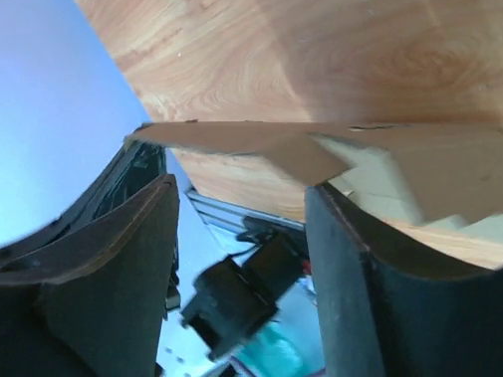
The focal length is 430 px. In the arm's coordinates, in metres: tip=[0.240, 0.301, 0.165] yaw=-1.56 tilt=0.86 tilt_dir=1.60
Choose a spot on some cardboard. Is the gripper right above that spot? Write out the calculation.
Cardboard: at (422, 163)
Spot straight below the gripper: (459, 17)
Offset right in the picture: about 0.034 m (as if seen from straight overhead; perspective puts the point's pixel left of the landing spot)
Offset up in the picture: about -0.026 m
Picture right, in the arm's axes = (cos(yaw), sin(yaw)) = (cos(-1.56), sin(-1.56)) = (0.011, -1.000)
Picture up, in the arm's axes = (-sin(yaw), cos(yaw)) = (1.000, 0.011)
Move = offset right * picture right + offset up * picture up = 0.034 * (0.011, -1.000) + (-0.026) * (1.000, 0.011) = (-0.026, -0.034) m
Target = tip + move = (0.240, 0.301) + (-0.026, -0.034) = (0.214, 0.267) m
Distance to move = sqrt((-0.026)^2 + (-0.034)^2) = 0.043 m
Lined up (within 0.02 m)? 0.043 >= 0.02, so no
